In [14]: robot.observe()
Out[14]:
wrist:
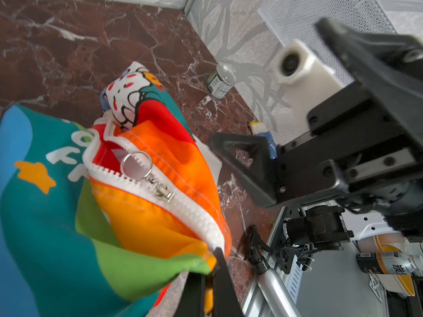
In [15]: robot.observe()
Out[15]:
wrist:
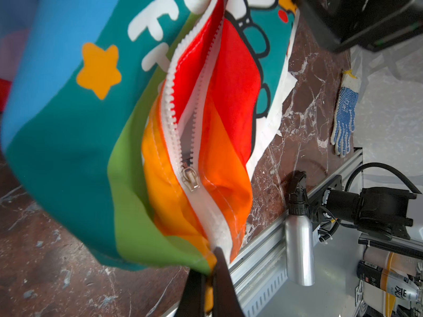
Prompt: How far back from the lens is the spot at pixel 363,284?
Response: Depth: 28.7 inches.

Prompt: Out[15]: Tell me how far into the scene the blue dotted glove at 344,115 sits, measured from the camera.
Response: About 20.4 inches.

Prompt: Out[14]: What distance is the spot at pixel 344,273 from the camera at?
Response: That's 24.1 inches.

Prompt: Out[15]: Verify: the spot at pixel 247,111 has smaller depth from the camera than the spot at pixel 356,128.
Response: yes

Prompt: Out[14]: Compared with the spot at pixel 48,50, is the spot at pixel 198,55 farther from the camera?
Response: yes

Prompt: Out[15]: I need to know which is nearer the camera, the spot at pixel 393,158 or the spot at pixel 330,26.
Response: It's the spot at pixel 330,26.

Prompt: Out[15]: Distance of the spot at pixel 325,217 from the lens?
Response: I'd estimate 17.6 inches.

